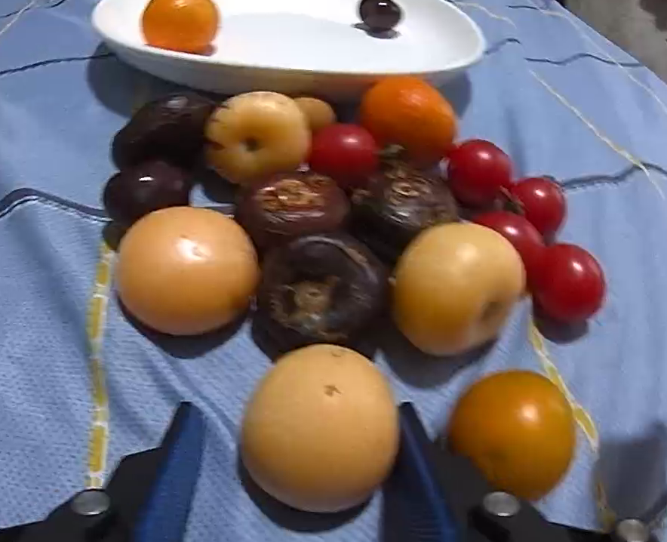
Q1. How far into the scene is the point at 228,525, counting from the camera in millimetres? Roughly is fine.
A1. roughly 102 millimeters

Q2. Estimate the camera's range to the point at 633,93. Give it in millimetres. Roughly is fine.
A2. roughly 351 millimeters

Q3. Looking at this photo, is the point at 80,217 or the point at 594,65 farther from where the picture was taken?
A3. the point at 594,65

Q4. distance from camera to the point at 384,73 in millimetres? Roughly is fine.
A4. roughly 196 millimeters

